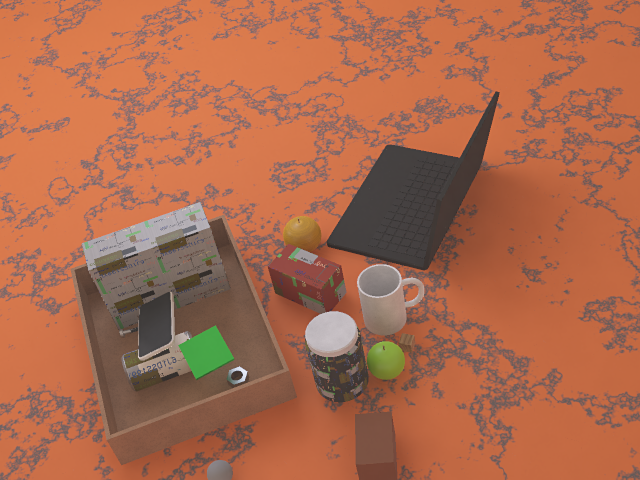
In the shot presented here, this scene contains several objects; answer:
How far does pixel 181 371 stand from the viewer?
152.8 cm

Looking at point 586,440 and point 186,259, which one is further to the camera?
point 186,259

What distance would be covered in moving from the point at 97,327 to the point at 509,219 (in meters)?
0.787

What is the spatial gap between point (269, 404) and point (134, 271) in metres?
0.329

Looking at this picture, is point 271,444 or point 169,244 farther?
point 169,244

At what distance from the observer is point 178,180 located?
192.8cm

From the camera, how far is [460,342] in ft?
4.992

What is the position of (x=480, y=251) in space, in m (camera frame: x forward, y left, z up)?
(1.657, -0.292, -0.021)

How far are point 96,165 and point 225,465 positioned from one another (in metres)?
0.876

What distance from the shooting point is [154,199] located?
189.7 centimetres

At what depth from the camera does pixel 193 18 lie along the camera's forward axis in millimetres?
2380

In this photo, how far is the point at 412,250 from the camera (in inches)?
65.62

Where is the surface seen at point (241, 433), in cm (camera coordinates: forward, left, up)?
(146.2, 12.6, -31.0)

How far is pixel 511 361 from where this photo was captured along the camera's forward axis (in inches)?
58.25

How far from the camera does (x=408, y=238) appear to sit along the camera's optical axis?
1.689 meters

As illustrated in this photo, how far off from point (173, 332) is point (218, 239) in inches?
11.17

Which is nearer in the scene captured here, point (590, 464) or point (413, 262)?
point (590, 464)

